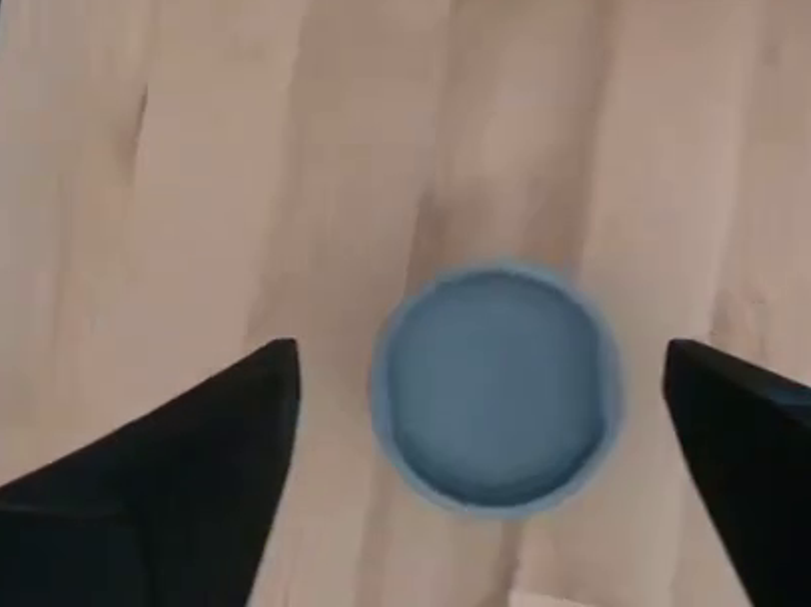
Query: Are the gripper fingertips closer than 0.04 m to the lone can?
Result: No
